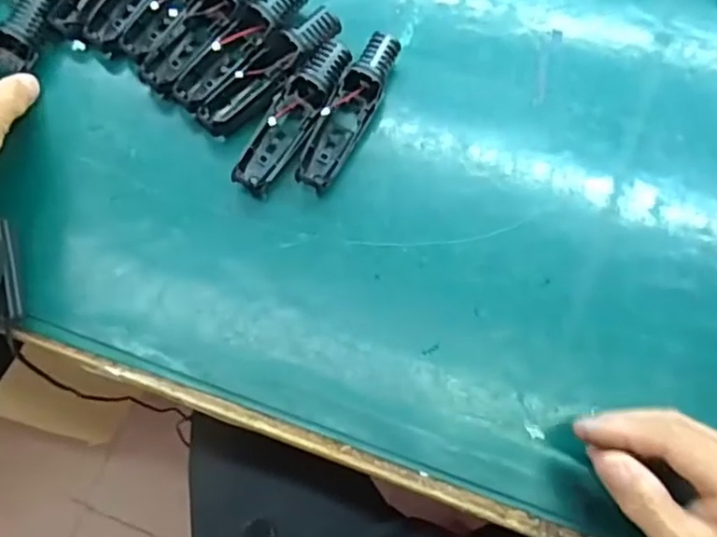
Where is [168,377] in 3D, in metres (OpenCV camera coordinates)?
(-0.124, 0.071, 0.417)

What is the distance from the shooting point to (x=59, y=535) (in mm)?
1117

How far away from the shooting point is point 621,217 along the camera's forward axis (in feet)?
1.450

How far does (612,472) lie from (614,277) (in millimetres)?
142

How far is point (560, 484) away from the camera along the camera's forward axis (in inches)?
15.75

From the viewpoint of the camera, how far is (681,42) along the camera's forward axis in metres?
0.474

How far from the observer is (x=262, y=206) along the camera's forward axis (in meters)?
0.449

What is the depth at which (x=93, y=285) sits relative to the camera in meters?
0.439

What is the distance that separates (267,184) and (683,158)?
297mm

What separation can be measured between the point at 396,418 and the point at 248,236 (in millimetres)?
160

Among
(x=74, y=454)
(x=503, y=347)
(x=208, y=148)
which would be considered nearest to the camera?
(x=503, y=347)

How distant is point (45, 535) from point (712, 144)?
1.170 m

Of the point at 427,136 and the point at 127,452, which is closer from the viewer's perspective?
the point at 427,136

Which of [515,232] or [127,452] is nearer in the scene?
[515,232]

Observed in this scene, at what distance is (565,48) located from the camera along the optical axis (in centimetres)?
47.3

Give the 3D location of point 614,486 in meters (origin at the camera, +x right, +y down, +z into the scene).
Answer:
(0.136, 0.116, 0.339)

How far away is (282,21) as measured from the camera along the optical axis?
0.454 m

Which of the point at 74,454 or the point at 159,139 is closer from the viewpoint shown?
the point at 159,139

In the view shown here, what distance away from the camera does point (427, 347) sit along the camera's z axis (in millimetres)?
419

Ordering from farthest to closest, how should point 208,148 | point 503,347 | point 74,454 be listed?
1. point 74,454
2. point 208,148
3. point 503,347

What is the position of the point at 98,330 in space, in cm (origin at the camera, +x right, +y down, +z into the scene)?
(-17.5, 4.2, 42.8)

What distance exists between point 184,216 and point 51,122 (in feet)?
0.403

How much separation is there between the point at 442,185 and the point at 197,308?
189mm
